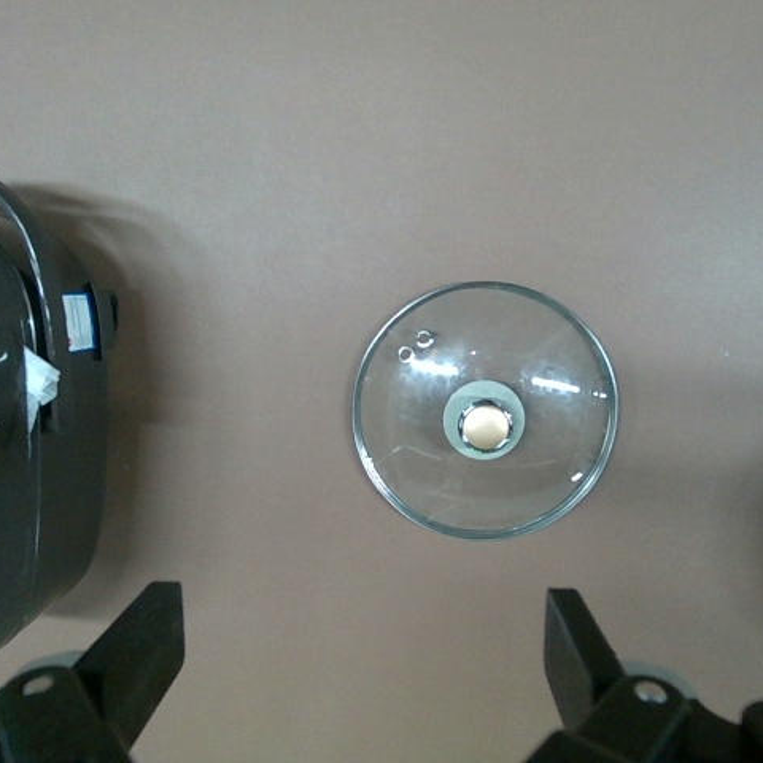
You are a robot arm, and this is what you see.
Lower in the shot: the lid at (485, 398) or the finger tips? the finger tips
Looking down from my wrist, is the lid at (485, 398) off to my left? no
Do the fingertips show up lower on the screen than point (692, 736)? no
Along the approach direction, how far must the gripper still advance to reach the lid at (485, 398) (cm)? 36.6 cm
